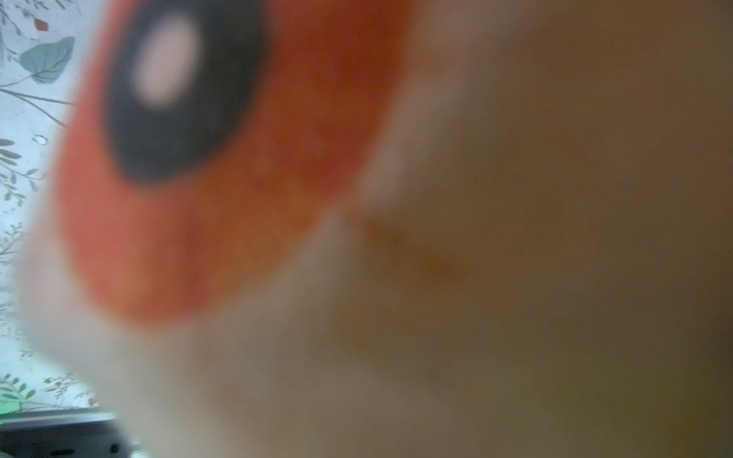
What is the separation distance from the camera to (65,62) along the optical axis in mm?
153

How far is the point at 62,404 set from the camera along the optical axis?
209mm

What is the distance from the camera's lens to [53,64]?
15.2cm

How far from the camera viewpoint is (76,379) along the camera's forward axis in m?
0.200

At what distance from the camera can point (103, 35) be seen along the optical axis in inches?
6.11
